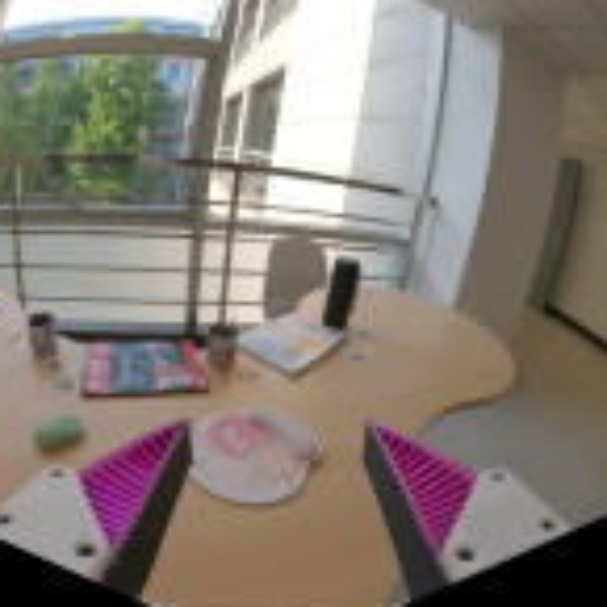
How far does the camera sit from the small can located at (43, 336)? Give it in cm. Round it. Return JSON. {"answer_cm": 67}
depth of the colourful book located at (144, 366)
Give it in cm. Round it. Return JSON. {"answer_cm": 76}
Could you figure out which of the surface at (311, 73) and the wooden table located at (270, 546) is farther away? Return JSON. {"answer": "surface at (311, 73)"}
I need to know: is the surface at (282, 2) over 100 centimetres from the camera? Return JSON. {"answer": true}
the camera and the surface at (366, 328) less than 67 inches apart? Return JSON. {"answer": true}
